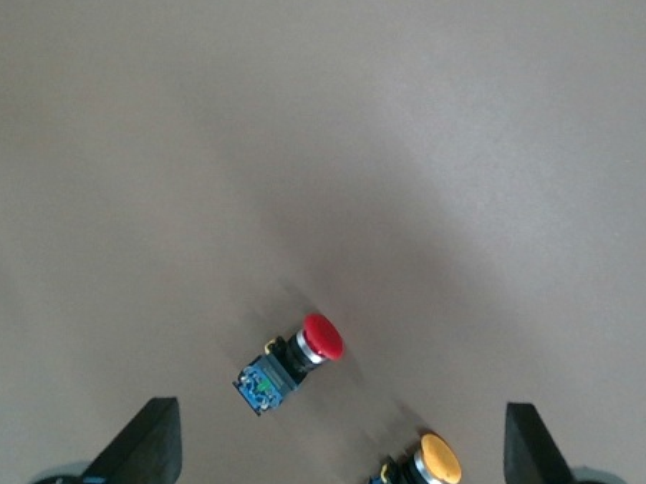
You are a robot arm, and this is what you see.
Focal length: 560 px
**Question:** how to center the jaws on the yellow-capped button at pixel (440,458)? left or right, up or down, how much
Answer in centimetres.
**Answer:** right 5.3 and down 14.1

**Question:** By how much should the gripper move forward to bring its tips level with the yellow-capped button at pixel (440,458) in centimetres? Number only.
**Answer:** 21.6

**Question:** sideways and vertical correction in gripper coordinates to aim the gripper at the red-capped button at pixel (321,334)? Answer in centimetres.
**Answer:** left 3.3 and down 5.4

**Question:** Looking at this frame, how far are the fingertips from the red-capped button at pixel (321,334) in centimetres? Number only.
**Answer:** 24.1

